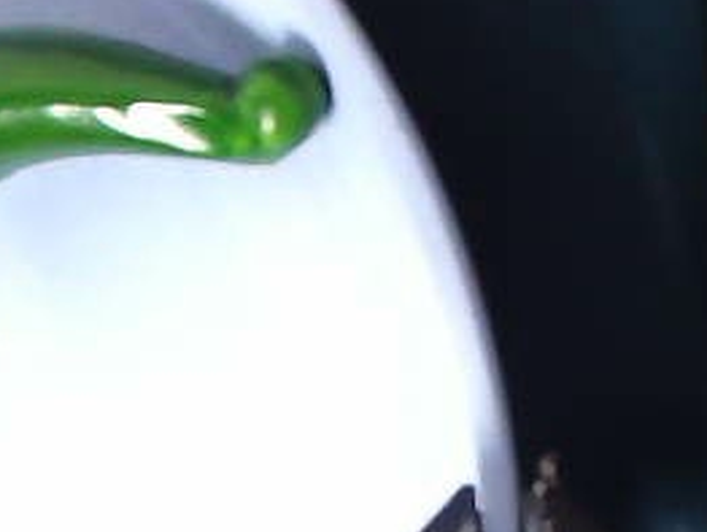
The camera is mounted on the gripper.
Check whether the spot at column 586, row 174 lies at a greater depth than the spot at column 117, row 492.
No.

Can you tell how far the spot at column 611, row 382 is from the camera?
14 centimetres.

Would the spot at column 87, row 17 be more than 12 centimetres from the camera in this shot?
Yes.

What is the depth value of the spot at column 133, row 395?
18 centimetres.

